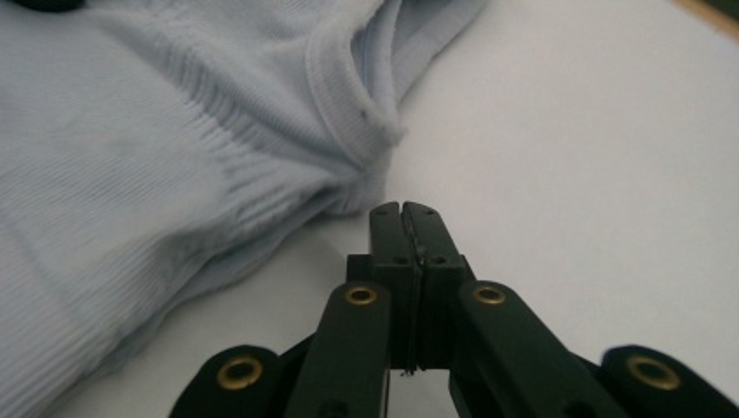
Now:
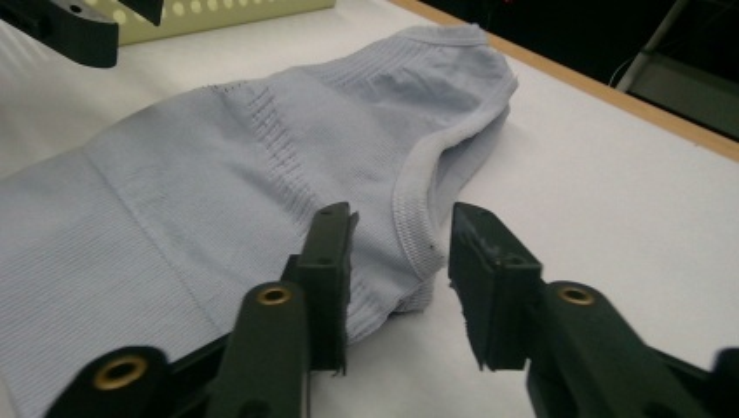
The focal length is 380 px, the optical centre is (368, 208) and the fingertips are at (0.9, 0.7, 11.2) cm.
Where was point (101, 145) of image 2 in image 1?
out of view
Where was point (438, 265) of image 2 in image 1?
[381, 142]
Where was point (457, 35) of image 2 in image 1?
out of view
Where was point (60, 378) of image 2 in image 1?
out of view
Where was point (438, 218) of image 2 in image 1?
[396, 86]
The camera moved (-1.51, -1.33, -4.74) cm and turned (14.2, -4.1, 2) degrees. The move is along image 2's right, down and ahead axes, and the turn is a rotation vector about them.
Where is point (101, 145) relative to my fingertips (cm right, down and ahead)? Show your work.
In image 1: out of view, so can't triangulate
Depth by eye ≈ 17.0 cm
Right of the camera ≈ -12.1 cm
Down from the camera ≈ -2.9 cm
Offset = (right, down, depth) - fingertips = (-12.1, -2.9, 17.0) - (0.9, 0.7, 11.2) = (-13.0, -3.6, 5.8) cm
Between the fingers? no
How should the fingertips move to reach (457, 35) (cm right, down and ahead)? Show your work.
In image 1: out of view, so can't triangulate
Depth by eye ≈ 24.6 cm
Right of the camera = (x - centre x) * depth / focal length = (457 - 368) * 24.6 / 380 = 5.8 cm
Down from the camera = (y - centre y) * depth / focal length = (35 - 208) * 24.6 / 380 = -11.2 cm
Offset = (right, down, depth) - fingertips = (5.8, -11.2, 24.6) - (0.9, 0.7, 11.2) = (4.9, -11.9, 13.4) cm
Between the fingers? no
